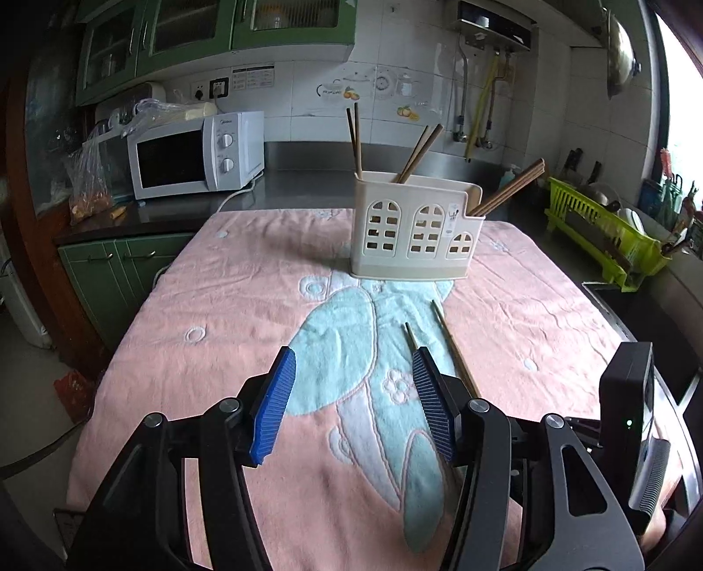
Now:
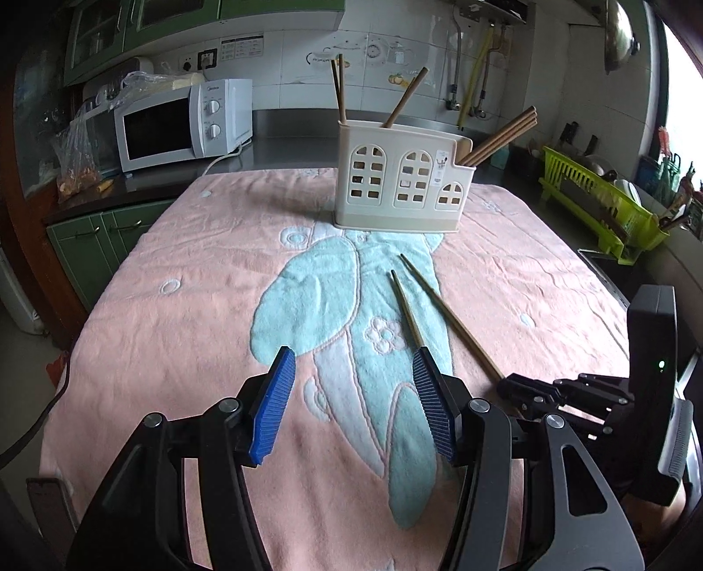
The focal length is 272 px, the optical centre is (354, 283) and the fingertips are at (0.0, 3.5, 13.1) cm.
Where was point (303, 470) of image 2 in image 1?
[331, 507]
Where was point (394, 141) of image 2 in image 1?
[409, 196]
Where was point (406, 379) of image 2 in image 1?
[419, 426]
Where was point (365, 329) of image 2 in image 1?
[382, 381]
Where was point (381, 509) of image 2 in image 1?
[397, 537]
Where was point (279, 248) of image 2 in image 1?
[299, 300]
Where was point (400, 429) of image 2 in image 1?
[414, 471]
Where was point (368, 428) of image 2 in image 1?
[386, 470]
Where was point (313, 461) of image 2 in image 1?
[339, 498]
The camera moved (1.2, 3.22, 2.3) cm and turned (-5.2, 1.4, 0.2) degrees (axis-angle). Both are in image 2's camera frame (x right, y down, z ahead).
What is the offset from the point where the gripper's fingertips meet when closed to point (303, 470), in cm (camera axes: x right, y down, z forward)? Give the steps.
In image 1: (331, 507)
Lens distortion: too large to triangulate
Depth by eye ~ 14.4 cm
Right of the camera ~ -3.3 cm
Down from the camera ~ 12.2 cm
From the fingertips = (right, down, depth) - fingertips = (-3.3, 12.2, 14.4) - (0.0, 3.5, 13.1) = (-3.3, 8.7, 1.3) cm
Between the fingers? no
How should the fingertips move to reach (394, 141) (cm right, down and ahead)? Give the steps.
In image 1: (409, 196)
Lens distortion: too large to triangulate
Depth by eye ~ 29.3 cm
Right of the camera ~ 4.9 cm
Down from the camera ~ -17.2 cm
From the fingertips = (right, down, depth) - fingertips = (4.9, -17.2, 29.3) - (0.0, 3.5, 13.1) = (4.9, -20.7, 16.2) cm
Between the fingers? no
